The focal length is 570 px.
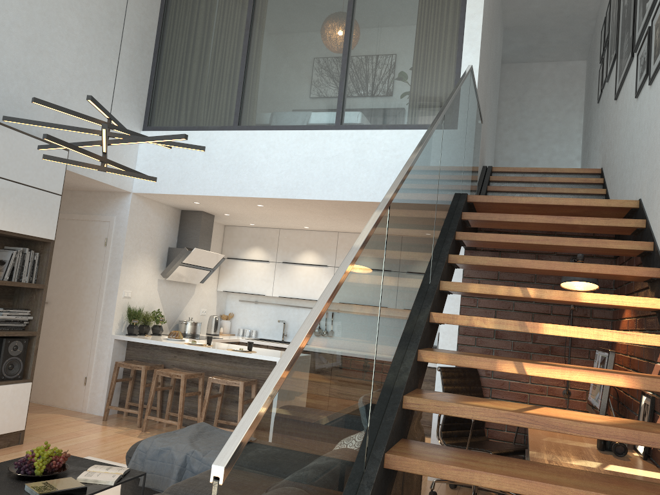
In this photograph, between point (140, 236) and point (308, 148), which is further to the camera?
point (140, 236)

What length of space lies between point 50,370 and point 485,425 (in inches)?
182

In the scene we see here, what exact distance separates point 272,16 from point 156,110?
1639 mm

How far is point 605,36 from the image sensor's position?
6.32 m

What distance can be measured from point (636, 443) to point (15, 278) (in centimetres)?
452

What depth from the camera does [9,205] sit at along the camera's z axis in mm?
4409

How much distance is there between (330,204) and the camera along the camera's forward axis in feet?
18.9

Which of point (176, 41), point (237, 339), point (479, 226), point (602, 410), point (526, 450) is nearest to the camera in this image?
point (526, 450)

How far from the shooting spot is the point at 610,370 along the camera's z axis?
248 centimetres

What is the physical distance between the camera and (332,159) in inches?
219

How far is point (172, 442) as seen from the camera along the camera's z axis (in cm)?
356

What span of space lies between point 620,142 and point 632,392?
7.27ft

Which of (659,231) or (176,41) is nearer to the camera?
(659,231)

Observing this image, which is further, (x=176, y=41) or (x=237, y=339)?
(x=237, y=339)

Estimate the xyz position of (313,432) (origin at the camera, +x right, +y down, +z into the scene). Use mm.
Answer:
(-41, 462, 1431)

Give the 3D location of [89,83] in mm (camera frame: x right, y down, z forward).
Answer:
(-2348, -1600, 5576)

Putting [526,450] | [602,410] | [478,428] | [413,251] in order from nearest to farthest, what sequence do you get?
1. [413,251]
2. [526,450]
3. [602,410]
4. [478,428]

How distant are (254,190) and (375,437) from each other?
13.3 ft

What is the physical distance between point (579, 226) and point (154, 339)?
14.2 ft

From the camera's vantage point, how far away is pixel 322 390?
148 centimetres

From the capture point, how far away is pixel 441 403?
223cm

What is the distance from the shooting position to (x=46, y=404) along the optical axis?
6.25 metres

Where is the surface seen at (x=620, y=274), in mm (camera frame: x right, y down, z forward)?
(1525, 140, 3001)
